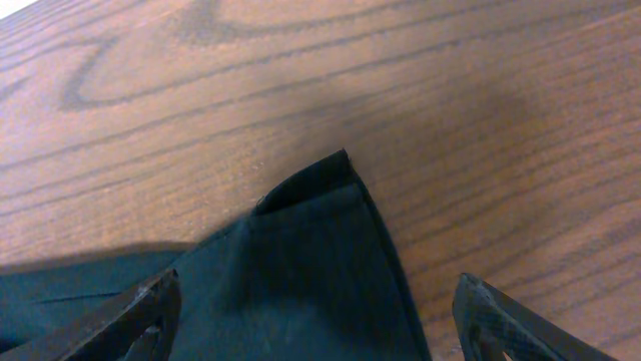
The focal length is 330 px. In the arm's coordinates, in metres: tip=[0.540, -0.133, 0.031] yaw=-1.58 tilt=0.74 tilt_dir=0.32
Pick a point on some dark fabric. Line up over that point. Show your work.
Dark fabric: pixel (294, 290)
Spot straight below the gripper: (342, 290)
Error right in the picture: about -0.020 m
Error up in the picture: about 0.000 m
Picture right, in the arm's axes = (cos(yaw), sin(yaw)) = (cos(-1.58), sin(-1.58)) = (-0.009, -1.000)
Picture up, in the arm's axes = (-sin(yaw), cos(yaw)) = (1.000, -0.009)
Move = error right * picture right + error up * picture up = -0.020 * (-0.009, -1.000) + 0.000 * (1.000, -0.009) = (0.000, 0.020) m
New position = tip + move = (0.540, -0.133) + (0.000, 0.020) = (0.540, -0.113) m
Distance to move = sqrt(0.000^2 + 0.020^2) = 0.02000 m
Lined up to begin with (within 0.02 m)? 0.02000 >= 0.02, so no
